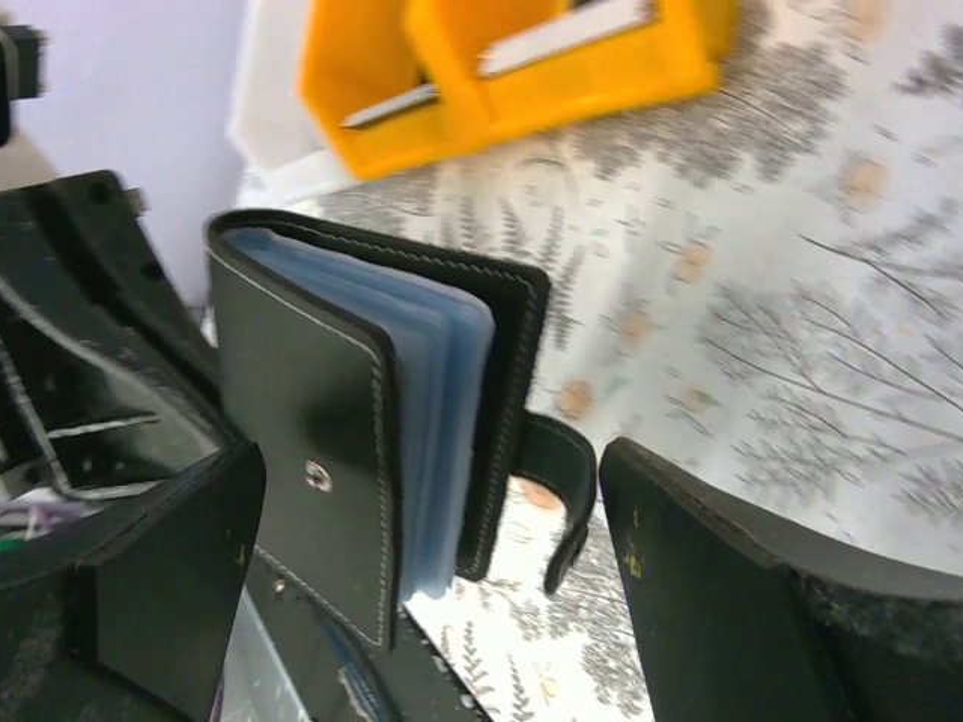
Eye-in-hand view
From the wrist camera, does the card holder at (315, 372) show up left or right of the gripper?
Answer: left
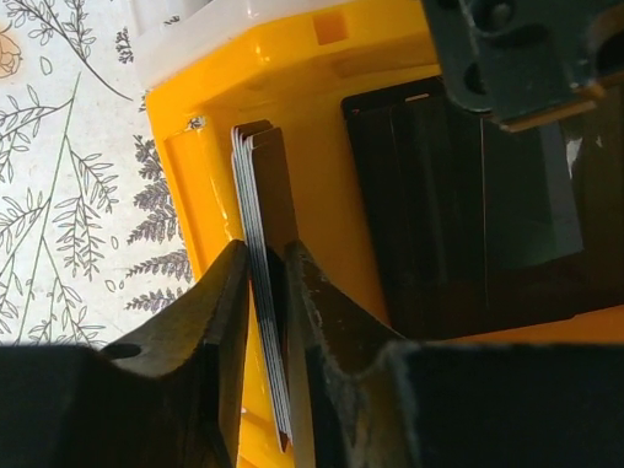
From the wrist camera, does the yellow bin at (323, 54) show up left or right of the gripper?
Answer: right
